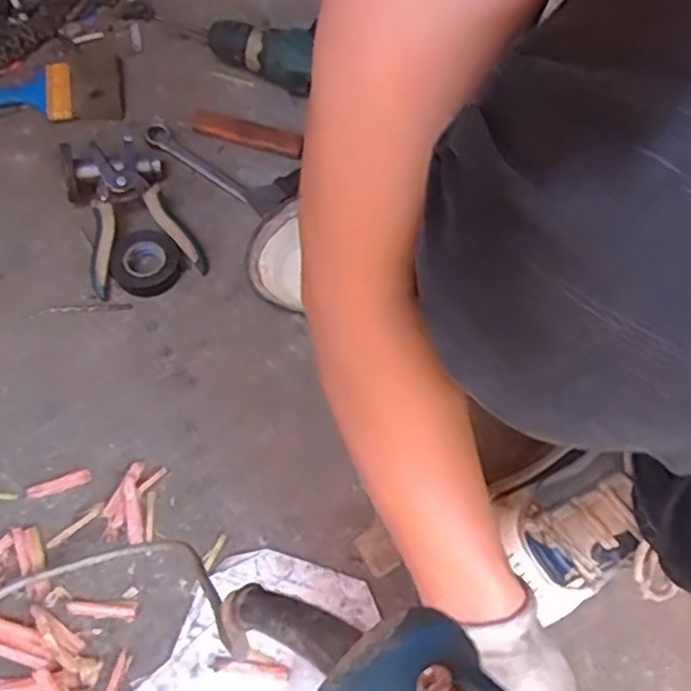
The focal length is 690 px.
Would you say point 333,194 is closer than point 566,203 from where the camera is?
No

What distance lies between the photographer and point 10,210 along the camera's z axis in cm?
67.3

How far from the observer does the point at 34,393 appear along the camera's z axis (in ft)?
1.949

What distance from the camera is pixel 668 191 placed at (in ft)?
0.491

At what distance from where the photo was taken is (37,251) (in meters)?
0.650

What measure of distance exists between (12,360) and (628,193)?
576mm

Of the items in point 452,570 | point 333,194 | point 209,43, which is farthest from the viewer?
point 209,43

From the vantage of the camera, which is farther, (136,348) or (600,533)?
(136,348)

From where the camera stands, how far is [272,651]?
0.514 meters

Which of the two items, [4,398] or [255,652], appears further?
[4,398]

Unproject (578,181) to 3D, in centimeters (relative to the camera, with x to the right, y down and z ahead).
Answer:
(5.2, -3.6, 15.8)

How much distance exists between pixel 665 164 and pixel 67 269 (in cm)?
60.3

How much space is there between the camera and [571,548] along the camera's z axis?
0.472m

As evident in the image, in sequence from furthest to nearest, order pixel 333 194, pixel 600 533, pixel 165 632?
pixel 165 632
pixel 600 533
pixel 333 194

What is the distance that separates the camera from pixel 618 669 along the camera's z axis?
0.523m

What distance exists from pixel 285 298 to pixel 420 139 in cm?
32.9

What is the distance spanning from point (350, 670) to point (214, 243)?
55.2 centimetres

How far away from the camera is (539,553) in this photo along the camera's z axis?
0.485m

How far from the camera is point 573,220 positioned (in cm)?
15.7

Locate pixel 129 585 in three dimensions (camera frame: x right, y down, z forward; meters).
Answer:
(-0.169, 0.188, 0.532)

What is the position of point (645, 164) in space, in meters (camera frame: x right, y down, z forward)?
(0.064, -0.038, 0.152)

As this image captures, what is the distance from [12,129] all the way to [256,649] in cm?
58.1

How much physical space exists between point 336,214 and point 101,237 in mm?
381
